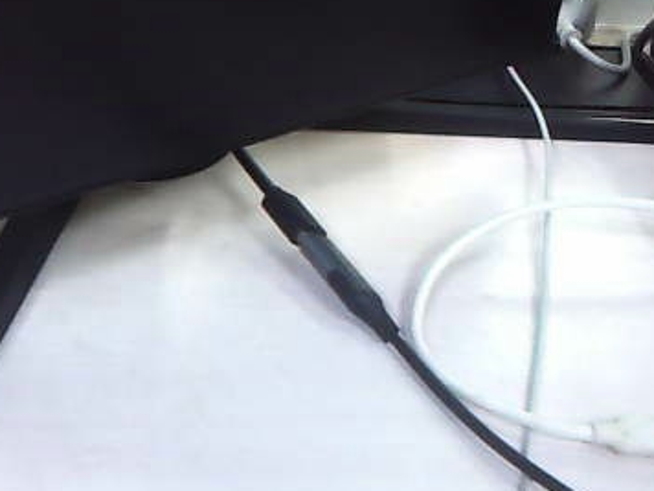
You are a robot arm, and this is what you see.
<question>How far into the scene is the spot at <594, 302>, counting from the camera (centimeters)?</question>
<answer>35.1 cm.</answer>
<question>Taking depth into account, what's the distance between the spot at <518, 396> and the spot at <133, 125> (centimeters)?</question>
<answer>17.8 cm.</answer>
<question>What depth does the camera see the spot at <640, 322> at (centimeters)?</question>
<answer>34.2 cm.</answer>
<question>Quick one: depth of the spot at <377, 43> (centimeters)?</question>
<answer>37.1 cm.</answer>
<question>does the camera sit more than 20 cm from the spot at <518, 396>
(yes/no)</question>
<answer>Yes.</answer>
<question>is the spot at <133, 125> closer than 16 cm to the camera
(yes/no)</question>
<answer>No.</answer>
